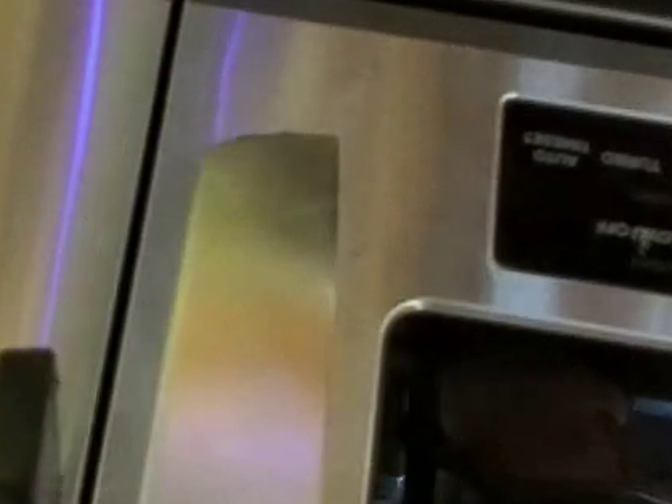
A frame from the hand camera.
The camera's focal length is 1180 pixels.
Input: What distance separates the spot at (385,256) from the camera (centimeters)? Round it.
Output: 28 cm.
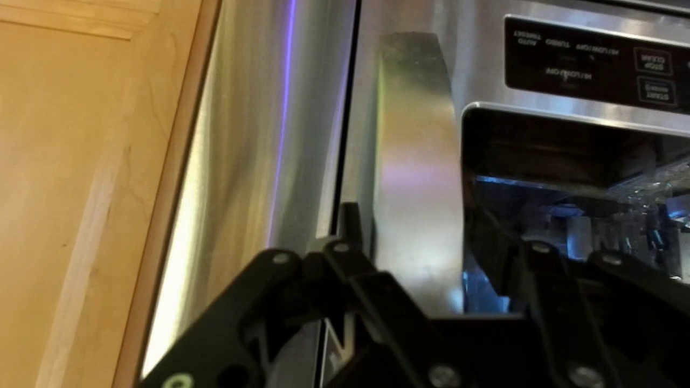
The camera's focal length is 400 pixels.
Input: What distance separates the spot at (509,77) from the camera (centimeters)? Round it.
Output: 22 cm.
